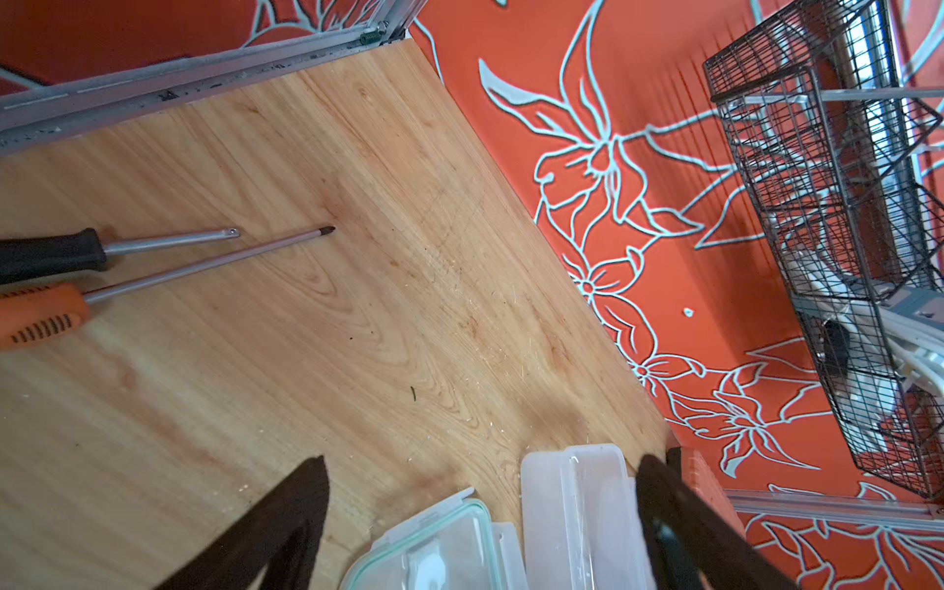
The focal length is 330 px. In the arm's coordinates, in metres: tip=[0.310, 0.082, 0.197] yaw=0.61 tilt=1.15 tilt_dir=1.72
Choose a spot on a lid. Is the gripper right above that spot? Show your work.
Lid: at (434, 551)
Where the gripper would land: (273, 473)
Offset right in the image ≈ 0.133 m
Offset up in the image ≈ -0.053 m
Image right, in the arm's axes = (cos(yaw), sin(yaw)) = (cos(0.61), sin(0.61)) = (0.820, 0.573)
Image up, in the arm's axes = (-sin(yaw), cos(yaw)) = (-0.573, 0.820)
Move = offset right × image right + offset up × image up = 0.133 × (0.820, 0.573) + (-0.053) × (-0.573, 0.820) = (0.139, 0.033) m
New position = tip + move = (0.310, 0.082) + (0.139, 0.033) = (0.449, 0.115) m
Length of the move = √(0.139² + 0.033²) = 0.143 m
Lined up (within 0.02 m)? 0.143 ≥ 0.02, so no
